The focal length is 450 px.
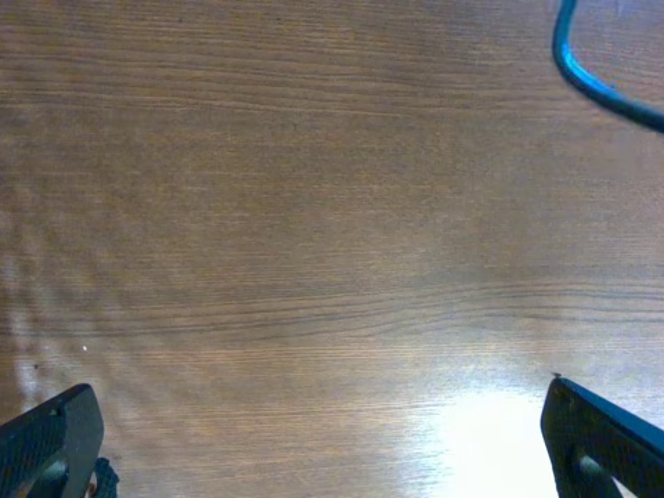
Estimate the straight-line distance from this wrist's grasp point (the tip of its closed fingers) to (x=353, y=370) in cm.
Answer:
26.9

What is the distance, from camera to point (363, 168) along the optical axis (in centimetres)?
33.9

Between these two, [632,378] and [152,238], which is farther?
[632,378]

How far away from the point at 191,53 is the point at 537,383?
1.233ft

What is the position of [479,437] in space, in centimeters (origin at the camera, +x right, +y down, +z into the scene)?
(12.4, 15.9, 37.8)

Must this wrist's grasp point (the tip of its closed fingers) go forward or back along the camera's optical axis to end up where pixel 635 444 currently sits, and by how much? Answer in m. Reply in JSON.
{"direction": "back", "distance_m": 0.024}

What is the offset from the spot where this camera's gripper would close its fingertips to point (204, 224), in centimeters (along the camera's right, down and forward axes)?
(-9.1, -5.2, 23.2)

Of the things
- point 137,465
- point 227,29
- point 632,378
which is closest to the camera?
point 227,29

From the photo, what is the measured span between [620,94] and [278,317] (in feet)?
1.06

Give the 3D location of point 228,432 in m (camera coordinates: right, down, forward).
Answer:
(-0.081, 0.143, 0.348)

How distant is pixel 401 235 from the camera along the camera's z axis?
0.35 meters

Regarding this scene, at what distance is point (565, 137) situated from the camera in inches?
14.05

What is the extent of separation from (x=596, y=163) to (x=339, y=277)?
227mm

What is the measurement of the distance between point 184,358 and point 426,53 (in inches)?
11.51

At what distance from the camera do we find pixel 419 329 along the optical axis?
1.179 feet

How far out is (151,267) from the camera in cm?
32.6

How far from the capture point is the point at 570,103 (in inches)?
13.93

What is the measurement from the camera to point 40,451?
0.246 ft

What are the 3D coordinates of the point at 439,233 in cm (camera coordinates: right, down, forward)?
(8.3, -1.2, 35.2)

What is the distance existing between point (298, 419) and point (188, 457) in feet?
0.29

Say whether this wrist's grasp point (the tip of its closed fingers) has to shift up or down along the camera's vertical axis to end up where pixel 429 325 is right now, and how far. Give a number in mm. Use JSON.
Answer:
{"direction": "down", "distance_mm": 27}

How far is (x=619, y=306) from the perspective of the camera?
380mm

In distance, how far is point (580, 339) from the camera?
37.9 cm

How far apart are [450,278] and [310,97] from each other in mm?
176

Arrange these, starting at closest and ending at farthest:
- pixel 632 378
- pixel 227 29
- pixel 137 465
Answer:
pixel 227 29, pixel 137 465, pixel 632 378

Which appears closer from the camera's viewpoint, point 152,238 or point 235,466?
point 152,238

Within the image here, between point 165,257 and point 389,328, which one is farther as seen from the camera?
point 389,328
